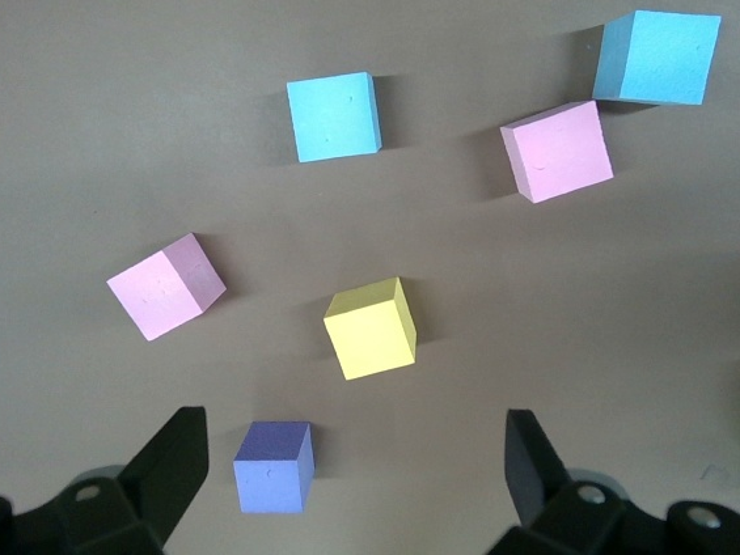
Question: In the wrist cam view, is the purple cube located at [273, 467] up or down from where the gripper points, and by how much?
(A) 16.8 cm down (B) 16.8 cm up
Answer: A

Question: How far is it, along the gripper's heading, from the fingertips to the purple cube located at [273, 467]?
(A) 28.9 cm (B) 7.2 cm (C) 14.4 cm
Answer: A

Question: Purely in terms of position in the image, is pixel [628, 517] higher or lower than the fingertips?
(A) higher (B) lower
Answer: B

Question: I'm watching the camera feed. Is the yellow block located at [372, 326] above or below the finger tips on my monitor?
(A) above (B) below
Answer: A

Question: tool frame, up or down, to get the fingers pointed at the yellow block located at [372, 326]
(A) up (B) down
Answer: B

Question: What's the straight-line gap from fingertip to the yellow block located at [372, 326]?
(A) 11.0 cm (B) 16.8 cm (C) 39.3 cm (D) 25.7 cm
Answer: D

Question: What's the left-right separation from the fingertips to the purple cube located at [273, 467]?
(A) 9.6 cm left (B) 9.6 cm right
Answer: A

